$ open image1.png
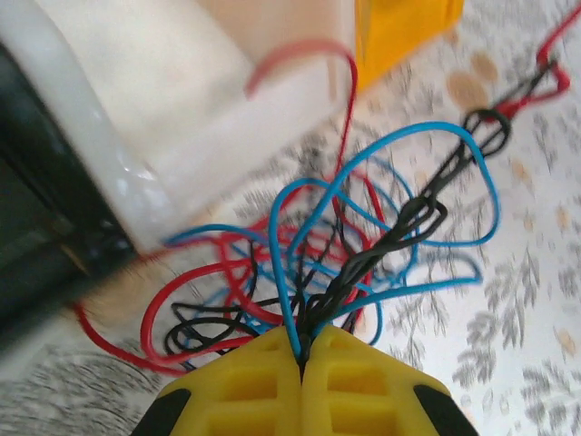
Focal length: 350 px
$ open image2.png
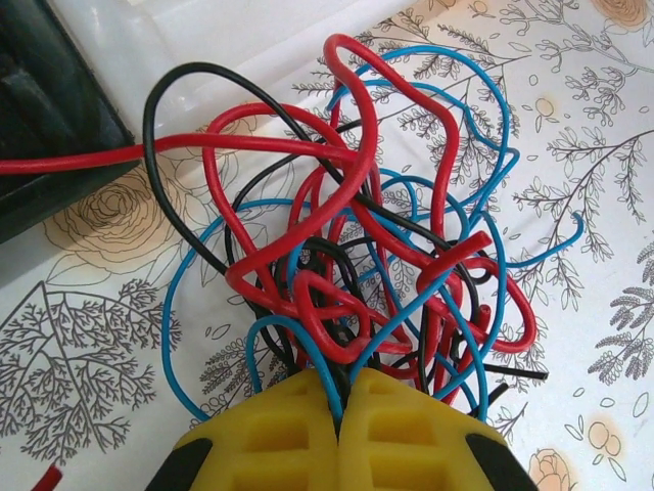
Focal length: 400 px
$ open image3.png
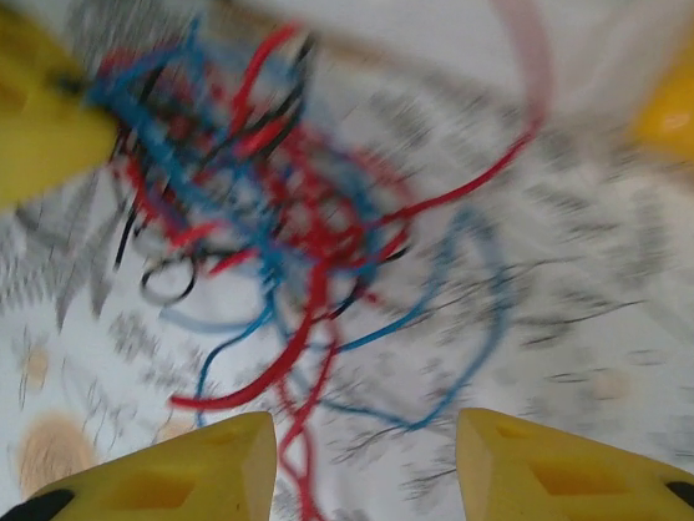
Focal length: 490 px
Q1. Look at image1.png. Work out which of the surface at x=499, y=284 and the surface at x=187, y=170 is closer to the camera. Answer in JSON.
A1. {"result": "surface at x=187, y=170"}

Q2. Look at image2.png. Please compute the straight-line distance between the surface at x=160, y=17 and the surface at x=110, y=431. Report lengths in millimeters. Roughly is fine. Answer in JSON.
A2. {"result_mm": 101}

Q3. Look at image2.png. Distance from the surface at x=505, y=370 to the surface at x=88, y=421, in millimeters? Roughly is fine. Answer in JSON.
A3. {"result_mm": 123}

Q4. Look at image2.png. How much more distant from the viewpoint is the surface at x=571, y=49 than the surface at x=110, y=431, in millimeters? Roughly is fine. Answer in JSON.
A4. {"result_mm": 85}

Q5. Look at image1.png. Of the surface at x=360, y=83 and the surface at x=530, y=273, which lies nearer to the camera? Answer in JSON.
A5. {"result": "surface at x=360, y=83"}

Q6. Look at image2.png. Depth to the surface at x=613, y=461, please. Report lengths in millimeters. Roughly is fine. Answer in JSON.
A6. {"result_mm": 134}

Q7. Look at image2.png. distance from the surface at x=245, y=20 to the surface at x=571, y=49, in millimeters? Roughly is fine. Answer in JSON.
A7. {"result_mm": 166}

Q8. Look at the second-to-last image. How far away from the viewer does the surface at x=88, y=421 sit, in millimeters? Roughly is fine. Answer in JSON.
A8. {"result_mm": 101}

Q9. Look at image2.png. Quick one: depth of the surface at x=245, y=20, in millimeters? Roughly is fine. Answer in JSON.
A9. {"result_mm": 98}

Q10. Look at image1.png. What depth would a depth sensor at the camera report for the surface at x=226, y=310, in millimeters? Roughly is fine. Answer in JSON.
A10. {"result_mm": 146}

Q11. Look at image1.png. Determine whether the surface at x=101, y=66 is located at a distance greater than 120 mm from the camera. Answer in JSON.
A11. {"result": true}

